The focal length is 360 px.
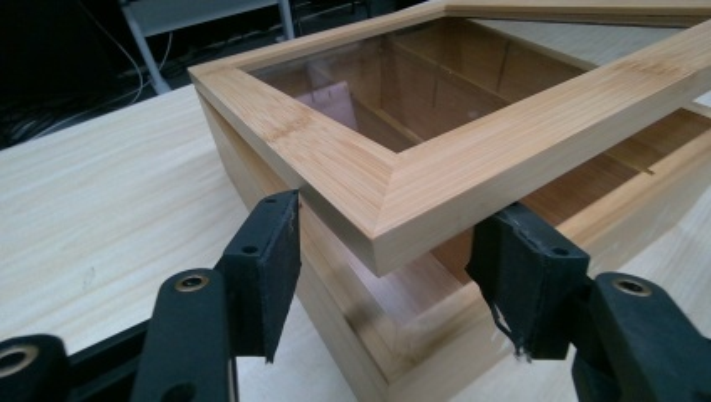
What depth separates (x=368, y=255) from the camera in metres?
0.078

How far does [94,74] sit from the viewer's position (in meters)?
1.521

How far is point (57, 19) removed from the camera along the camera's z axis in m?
1.359

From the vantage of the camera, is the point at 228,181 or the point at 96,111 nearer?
the point at 228,181

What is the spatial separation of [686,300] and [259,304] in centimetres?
24.4

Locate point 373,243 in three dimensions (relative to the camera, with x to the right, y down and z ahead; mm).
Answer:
(4, 9, 73)

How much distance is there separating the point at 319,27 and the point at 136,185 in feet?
7.492

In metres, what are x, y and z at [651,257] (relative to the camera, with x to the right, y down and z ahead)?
(0.183, 0.035, 0.221)

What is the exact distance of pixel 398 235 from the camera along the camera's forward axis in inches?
2.99

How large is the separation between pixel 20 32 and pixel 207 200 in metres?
1.686

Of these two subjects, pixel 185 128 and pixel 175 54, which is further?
pixel 175 54

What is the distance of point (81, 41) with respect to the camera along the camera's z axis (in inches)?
56.26

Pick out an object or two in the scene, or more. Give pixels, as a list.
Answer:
- glass-paned lid [470, 141]

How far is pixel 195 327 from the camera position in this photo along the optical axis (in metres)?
0.056

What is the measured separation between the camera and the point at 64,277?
0.230 m

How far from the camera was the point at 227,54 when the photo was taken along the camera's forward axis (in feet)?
6.731

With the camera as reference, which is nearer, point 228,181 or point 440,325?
point 440,325

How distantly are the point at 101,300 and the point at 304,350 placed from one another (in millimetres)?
130
